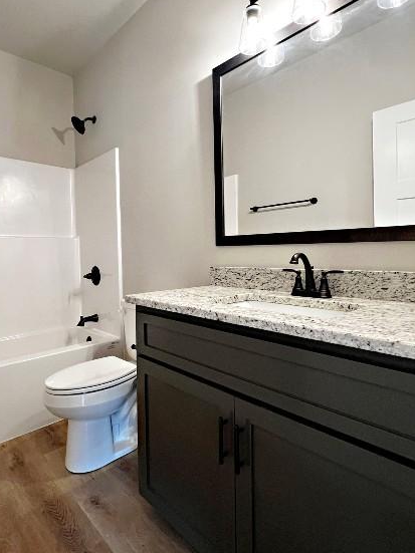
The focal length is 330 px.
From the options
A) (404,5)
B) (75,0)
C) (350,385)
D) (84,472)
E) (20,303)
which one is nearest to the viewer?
(350,385)

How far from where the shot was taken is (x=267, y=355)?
2.82 ft

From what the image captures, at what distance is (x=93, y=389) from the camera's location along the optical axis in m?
1.54

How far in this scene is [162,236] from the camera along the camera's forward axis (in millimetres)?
1988

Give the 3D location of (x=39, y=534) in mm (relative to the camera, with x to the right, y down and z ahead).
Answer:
(-659, 1005, 1278)

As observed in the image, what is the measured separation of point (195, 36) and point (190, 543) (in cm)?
224

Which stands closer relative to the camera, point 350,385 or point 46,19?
point 350,385

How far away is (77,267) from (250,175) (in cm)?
194

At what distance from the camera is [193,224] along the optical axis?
1794 mm

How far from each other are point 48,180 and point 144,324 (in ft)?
6.73

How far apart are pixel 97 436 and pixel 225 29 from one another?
2.11 m

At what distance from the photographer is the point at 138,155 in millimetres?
2109

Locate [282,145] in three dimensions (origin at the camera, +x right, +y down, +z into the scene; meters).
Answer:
(0.32, -0.56, 1.41)

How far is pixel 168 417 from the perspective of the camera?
46.6 inches

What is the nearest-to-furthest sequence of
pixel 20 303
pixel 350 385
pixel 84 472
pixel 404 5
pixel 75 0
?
pixel 350 385 → pixel 404 5 → pixel 84 472 → pixel 75 0 → pixel 20 303

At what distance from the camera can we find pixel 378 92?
3.72 feet

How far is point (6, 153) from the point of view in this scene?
2426mm

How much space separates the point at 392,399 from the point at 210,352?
1.59 feet

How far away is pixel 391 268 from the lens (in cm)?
115

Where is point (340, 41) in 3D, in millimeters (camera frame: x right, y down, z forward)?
(481, -862, 1209)

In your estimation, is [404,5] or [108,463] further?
[108,463]

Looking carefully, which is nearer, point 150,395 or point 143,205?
point 150,395

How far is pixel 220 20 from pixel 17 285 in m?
2.24
